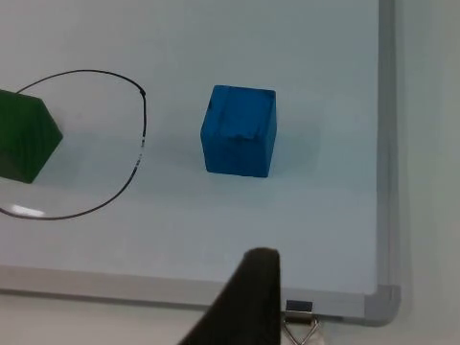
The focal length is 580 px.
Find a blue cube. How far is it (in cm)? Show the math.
Position in the image: (240, 126)
Opposite edges: (233, 173), (243, 89)
Apparent size = √((243 − 233)² + (173 − 89)²) = 85 px
Actual size ≈ 6.7 cm
Depth = focal length × actual size ÷ apparent size = 580 × 6.7 ÷ 85 = 45.7 cm
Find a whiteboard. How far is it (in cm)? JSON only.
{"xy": [137, 37], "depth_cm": 56.8}
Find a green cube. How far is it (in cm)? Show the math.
Position in the image: (31, 136)
Opposite edges: (31, 97), (31, 182)
Apparent size = 182 − 97 = 85 px
Actual size ≈ 6.6 cm
Depth = focal length × actual size ÷ apparent size = 580 × 6.6 ÷ 85 = 45.0 cm
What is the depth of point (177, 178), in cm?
45.9
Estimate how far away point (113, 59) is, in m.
0.547
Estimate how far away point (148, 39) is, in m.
0.566
